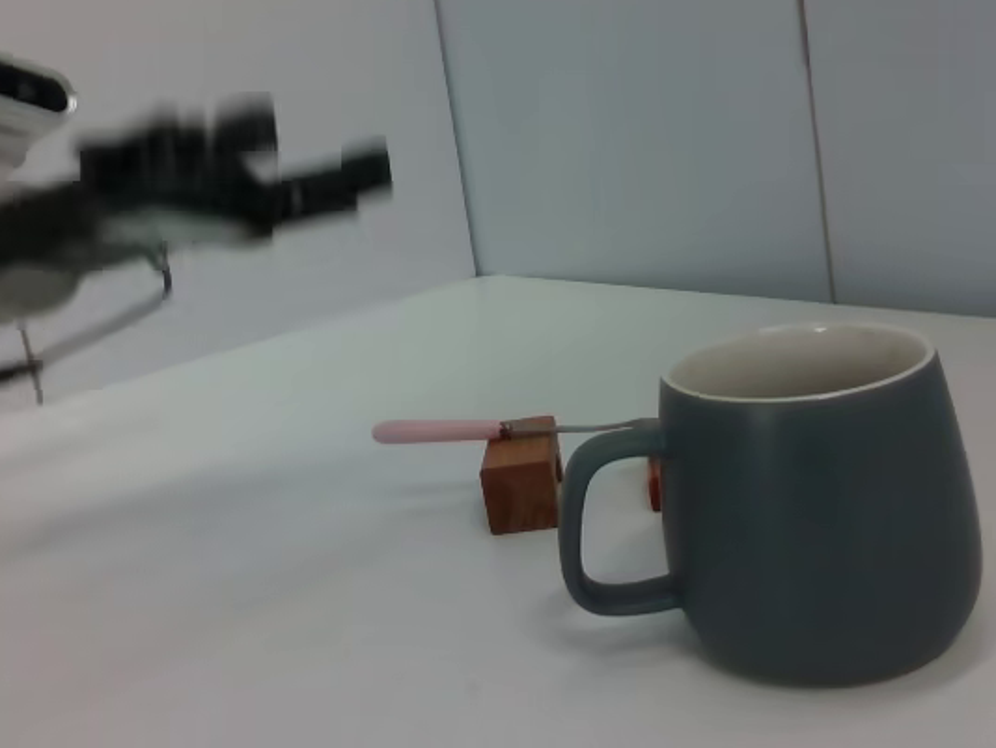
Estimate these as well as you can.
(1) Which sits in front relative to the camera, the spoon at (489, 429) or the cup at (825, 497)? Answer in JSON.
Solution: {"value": "cup"}
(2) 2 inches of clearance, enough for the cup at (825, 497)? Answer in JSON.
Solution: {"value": false}
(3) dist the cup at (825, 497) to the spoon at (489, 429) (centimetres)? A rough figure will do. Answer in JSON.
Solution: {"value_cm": 21}
